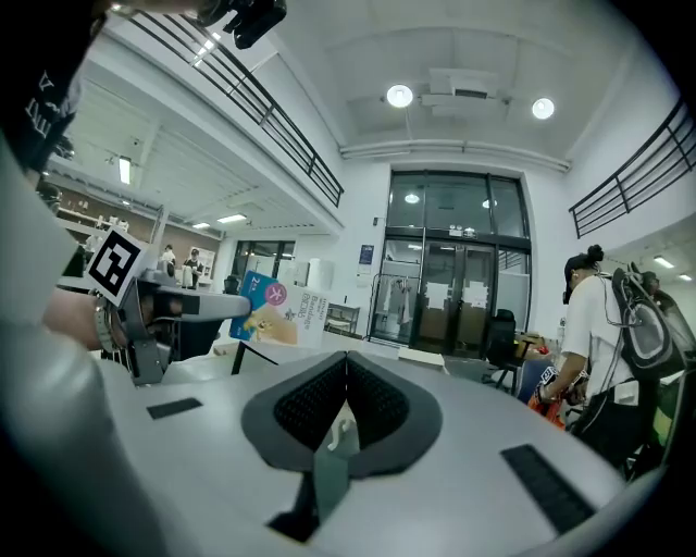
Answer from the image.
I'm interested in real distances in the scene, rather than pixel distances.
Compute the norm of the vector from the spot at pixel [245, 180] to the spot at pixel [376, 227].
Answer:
280.9 centimeters.
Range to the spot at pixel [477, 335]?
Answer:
277.9 centimeters.
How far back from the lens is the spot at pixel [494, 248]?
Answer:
284.8 centimeters.
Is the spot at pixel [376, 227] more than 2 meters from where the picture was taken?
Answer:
Yes.
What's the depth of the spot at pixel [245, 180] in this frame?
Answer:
233.2 centimeters.
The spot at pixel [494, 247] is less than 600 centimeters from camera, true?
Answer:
Yes.
